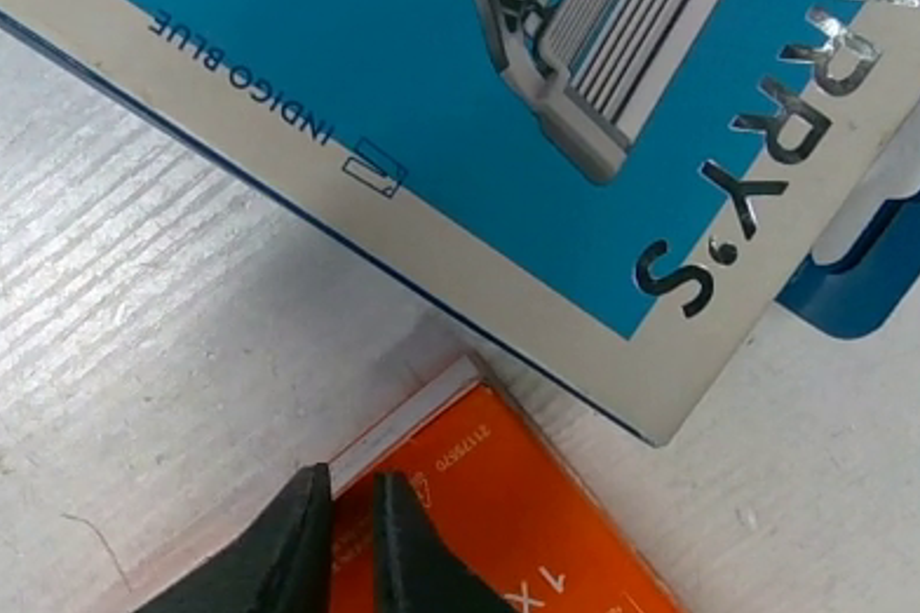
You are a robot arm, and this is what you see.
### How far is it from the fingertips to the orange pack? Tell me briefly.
The straight-line distance between the gripper tips and the orange pack is 2.3 cm.

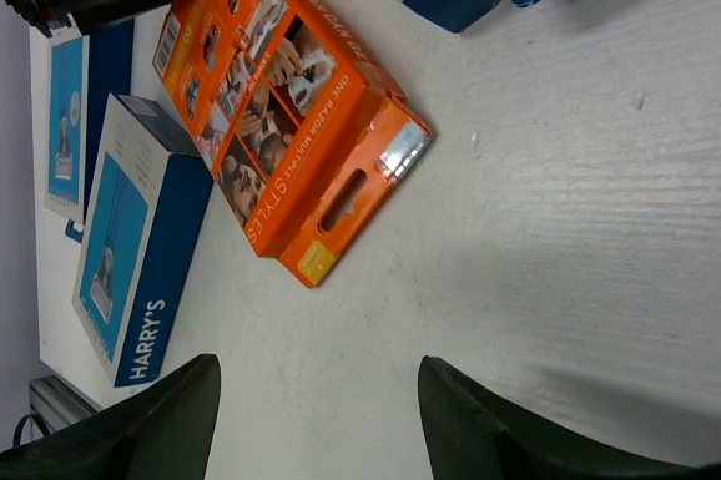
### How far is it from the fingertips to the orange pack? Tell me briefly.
The straight-line distance between the gripper tips and the orange pack is 11.0 cm.

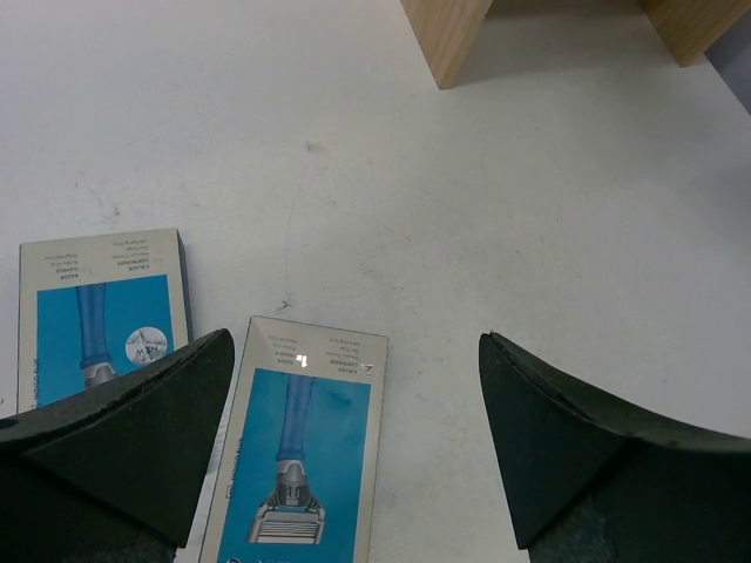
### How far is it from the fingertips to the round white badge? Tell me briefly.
The straight-line distance between the gripper tips and the round white badge is 24.6 cm.

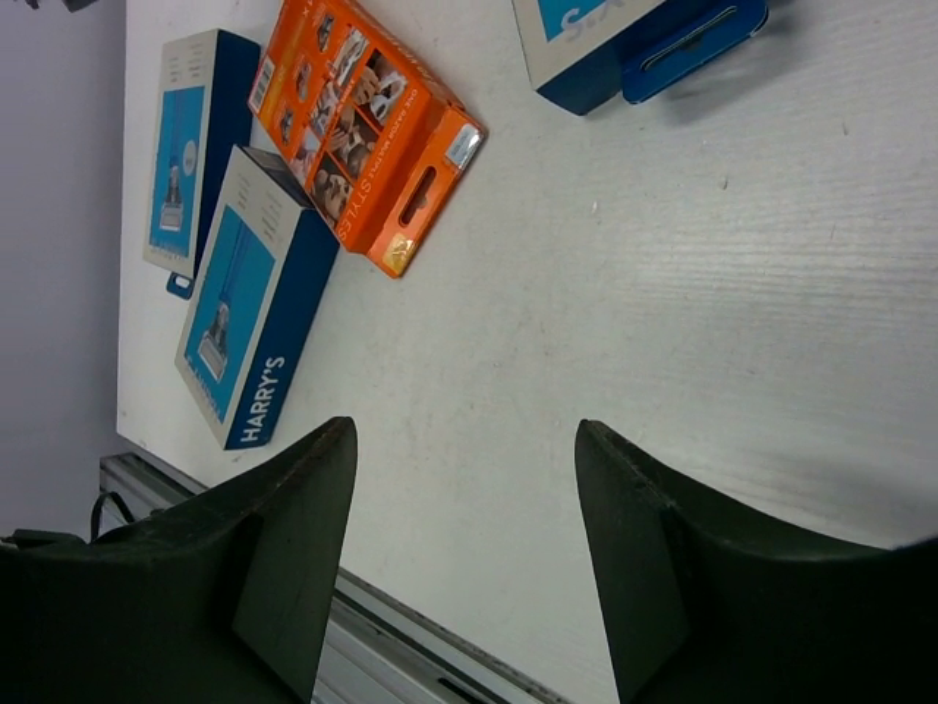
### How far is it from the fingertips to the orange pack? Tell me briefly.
The straight-line distance between the gripper tips and the orange pack is 20.5 cm.

